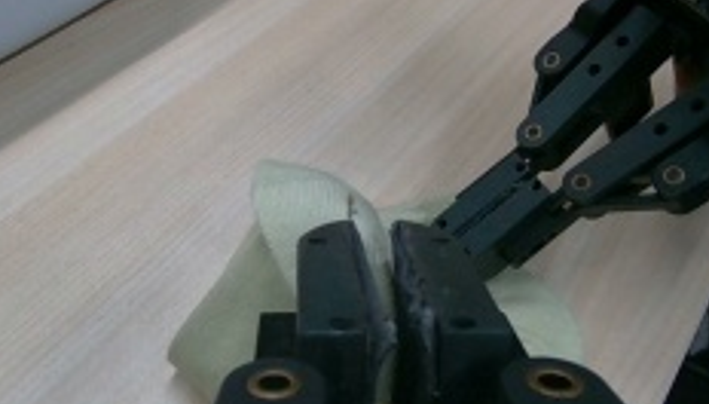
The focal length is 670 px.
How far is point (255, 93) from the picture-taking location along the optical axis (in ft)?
0.81

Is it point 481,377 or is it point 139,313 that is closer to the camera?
point 481,377

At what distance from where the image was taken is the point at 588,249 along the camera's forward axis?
0.23 m

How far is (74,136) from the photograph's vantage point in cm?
22.2

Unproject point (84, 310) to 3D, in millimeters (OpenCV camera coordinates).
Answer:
(-78, 31, 187)

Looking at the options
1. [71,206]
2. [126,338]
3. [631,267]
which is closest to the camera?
[126,338]

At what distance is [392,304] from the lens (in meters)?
0.10

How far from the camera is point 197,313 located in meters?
0.18

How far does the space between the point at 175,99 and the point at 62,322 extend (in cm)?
9.3

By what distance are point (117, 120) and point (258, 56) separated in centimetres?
6.2

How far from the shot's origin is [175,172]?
221 millimetres

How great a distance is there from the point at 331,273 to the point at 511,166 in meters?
0.12

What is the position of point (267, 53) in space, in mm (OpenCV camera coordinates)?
(-35, -58, 262)

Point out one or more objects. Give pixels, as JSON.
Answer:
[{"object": "sock", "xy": [242, 304]}]

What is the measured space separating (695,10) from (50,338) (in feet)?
0.63

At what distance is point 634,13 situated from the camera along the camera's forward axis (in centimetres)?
18.9

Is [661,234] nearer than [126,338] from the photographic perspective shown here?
No

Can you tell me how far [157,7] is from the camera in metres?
0.27
